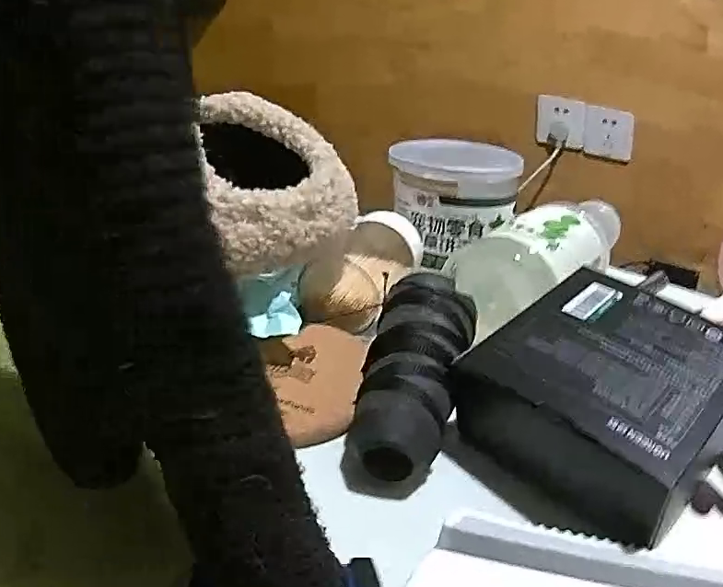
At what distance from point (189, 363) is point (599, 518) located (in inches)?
6.60

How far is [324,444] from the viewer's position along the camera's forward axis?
23.9cm

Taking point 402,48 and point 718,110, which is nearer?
point 718,110

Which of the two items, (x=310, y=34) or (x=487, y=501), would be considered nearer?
(x=487, y=501)

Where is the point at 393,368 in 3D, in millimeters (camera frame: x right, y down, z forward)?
(13, 30, 230)

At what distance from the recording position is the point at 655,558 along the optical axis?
0.17 m

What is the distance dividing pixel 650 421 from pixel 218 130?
272 millimetres

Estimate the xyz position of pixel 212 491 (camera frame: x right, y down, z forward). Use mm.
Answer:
(-24, 31, 84)

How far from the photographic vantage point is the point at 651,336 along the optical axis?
21.5cm

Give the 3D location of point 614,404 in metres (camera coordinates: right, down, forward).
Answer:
(0.091, 0.035, 0.187)

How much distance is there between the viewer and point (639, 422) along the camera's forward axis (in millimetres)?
178

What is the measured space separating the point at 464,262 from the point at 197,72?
3.546ft

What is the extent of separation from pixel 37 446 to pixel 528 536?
17.4 centimetres

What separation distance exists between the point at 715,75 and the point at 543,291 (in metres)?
0.82

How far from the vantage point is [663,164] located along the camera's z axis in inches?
34.68

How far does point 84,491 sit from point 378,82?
1.00 m

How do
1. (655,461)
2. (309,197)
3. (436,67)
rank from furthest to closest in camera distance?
1. (436,67)
2. (309,197)
3. (655,461)

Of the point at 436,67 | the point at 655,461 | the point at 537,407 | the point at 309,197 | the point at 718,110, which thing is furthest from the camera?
the point at 436,67

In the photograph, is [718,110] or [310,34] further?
[310,34]

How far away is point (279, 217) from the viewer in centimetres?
26.4

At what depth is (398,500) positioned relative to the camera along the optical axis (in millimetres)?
211

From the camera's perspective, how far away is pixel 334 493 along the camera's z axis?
8.41 inches

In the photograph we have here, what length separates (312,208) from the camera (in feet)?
0.90
